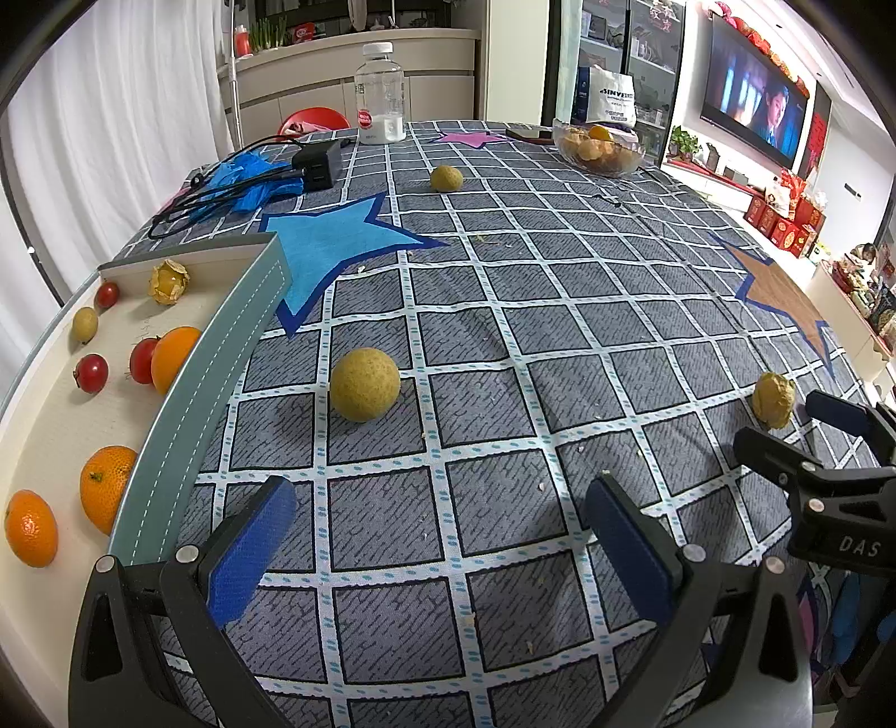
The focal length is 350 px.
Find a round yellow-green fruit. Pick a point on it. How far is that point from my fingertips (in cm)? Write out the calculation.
Where the fingertips would meet: pixel (439, 472), depth ~ 13.1 cm
Round yellow-green fruit: pixel (364, 383), depth ~ 11.7 cm
Ahead = object depth - fingertip depth = 11.7 - 13.1 = -1.4 cm
Right of the fingertips ~ -2.6 cm
Down from the fingertips ~ -3.4 cm
Straight-line distance = sqrt(ahead**2 + right**2 + down**2) = sqrt((-1.4)**2 + (-2.6)**2 + (-3.4)**2) = 4.5 cm
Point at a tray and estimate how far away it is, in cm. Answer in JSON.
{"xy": [224, 330], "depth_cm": 12.7}
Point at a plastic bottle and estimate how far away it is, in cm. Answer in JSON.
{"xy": [381, 95], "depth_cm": 33.5}
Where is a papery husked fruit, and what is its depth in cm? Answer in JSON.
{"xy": [168, 282], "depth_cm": 16.4}
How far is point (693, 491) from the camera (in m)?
0.11
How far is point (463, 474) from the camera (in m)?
0.12
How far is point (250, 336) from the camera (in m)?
0.15
